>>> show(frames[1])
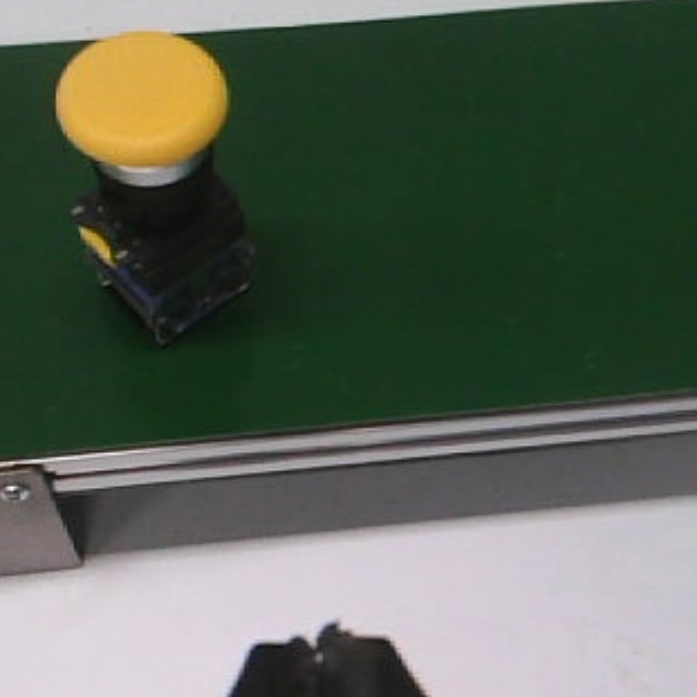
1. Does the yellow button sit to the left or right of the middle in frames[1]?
Left.
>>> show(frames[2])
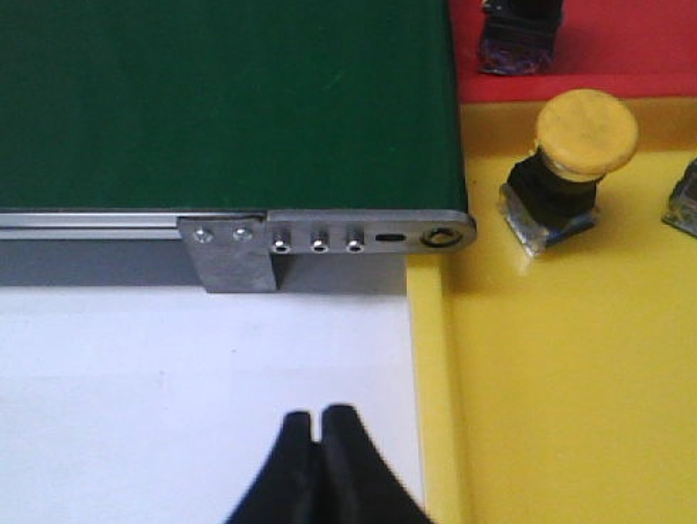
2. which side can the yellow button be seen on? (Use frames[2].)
Right.
